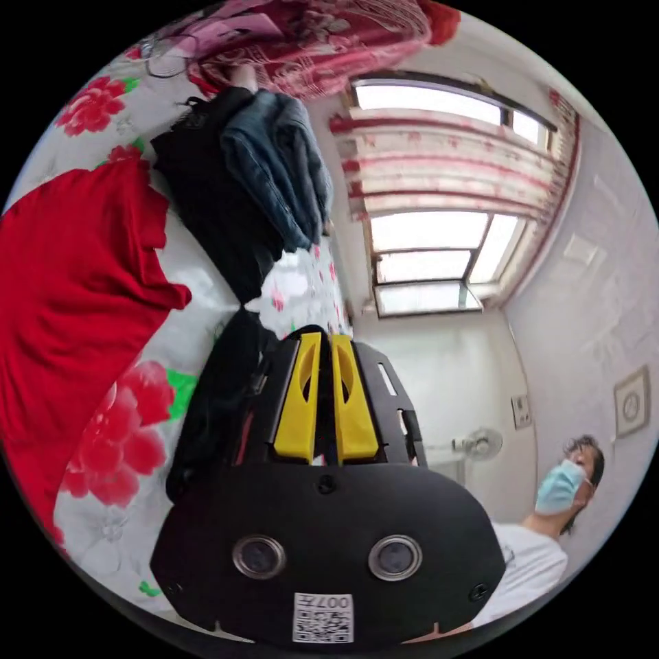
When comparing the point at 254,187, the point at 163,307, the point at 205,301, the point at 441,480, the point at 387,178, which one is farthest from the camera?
the point at 387,178

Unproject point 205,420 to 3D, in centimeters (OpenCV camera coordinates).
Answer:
(-17.4, 11.6, 21.3)

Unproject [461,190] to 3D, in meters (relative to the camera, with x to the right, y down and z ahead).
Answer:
(1.126, -1.266, 1.165)

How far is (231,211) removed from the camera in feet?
0.77

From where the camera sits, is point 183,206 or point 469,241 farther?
point 469,241

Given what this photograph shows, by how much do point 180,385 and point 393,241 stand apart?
2291 millimetres

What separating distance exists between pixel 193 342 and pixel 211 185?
0.23 metres

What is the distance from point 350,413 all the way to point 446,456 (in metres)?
2.62

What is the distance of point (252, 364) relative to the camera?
308 mm

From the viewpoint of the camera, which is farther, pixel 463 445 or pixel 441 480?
pixel 463 445

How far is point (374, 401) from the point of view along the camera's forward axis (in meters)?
0.08

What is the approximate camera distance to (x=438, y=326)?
8.823 ft

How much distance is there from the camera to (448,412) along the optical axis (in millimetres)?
2075

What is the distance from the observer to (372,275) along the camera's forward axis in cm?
229.0

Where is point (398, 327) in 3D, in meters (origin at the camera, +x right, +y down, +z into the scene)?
(0.989, -0.113, 2.815)

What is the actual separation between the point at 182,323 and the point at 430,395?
2637 millimetres

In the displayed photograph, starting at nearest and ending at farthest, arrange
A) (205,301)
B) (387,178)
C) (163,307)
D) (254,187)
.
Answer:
(163,307) → (254,187) → (205,301) → (387,178)

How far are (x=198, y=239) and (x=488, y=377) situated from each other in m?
3.14

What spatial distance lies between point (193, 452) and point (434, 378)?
2703 millimetres

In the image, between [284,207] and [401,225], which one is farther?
[401,225]

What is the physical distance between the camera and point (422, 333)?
2.69 m

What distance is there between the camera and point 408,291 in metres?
2.67

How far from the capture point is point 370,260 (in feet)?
6.63
